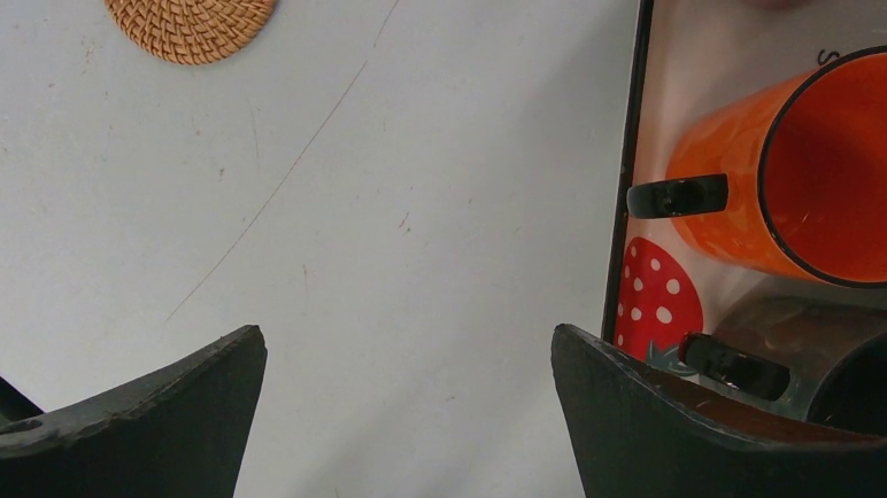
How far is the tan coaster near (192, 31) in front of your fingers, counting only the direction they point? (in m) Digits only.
0.189
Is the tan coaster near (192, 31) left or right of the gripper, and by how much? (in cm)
11.7 left
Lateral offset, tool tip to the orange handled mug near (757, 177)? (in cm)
12.8 right
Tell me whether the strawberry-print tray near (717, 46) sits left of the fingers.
No.
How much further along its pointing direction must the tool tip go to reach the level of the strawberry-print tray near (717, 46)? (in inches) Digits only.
6.8
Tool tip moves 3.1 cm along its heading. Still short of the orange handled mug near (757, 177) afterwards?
Yes.
